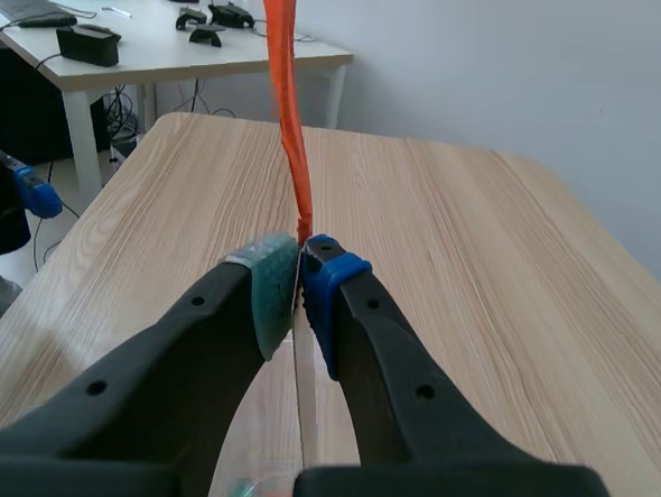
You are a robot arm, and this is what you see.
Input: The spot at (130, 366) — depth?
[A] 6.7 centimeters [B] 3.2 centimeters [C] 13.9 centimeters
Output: A
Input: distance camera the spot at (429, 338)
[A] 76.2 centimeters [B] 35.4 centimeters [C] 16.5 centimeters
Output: B
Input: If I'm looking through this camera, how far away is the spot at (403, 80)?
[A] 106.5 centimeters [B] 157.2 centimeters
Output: A
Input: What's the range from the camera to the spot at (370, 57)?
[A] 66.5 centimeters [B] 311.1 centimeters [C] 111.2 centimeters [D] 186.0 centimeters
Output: C
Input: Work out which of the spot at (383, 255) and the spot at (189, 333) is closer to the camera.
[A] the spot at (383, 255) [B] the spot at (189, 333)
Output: B
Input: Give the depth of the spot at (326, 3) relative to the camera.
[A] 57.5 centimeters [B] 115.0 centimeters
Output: B
